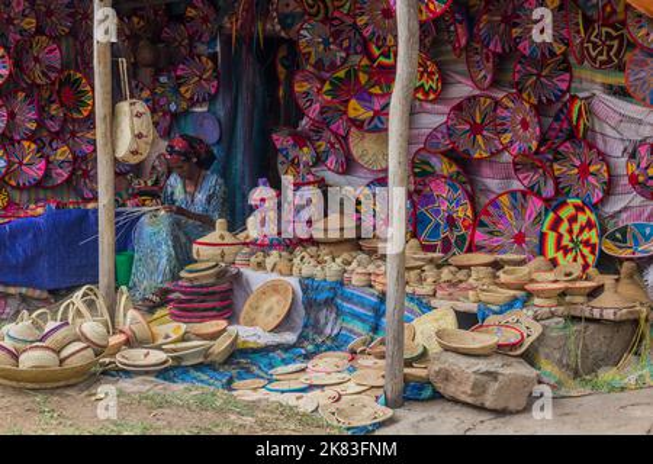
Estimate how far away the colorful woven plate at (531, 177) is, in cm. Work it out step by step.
Edge pixels: (515, 156), (554, 196)
Physical size ≈ 38.2 cm
Apparent size = √((554 - 515)² + (196 - 156)²) = 56 px
Focal length ≈ 800 px
Depth = focal length · physical size / apparent size = 800 · 38.2 / 56 = 545.7 cm
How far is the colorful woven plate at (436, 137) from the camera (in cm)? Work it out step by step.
Edge pixels: (442, 122), (442, 152)
Physical size ≈ 22.4 cm
Apparent size = 152 - 122 = 30 px
Depth = focal length · physical size / apparent size = 800 · 22.4 / 30 = 597.3 cm
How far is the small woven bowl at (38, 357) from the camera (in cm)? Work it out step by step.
Edge pixels: (18, 358), (59, 356)
Physical size ≈ 22.0 cm
Apparent size = √((59 - 18)² + (358 - 356)²) = 41 px
Depth = focal length · physical size / apparent size = 800 · 22.0 / 41 = 429.3 cm
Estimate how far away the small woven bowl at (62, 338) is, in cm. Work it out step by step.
Edge pixels: (43, 344), (74, 326)
Physical size ≈ 19.5 cm
Apparent size = √((74 - 43)² + (344 - 326)²) = 36 px
Depth = focal length · physical size / apparent size = 800 · 19.5 / 36 = 433.3 cm
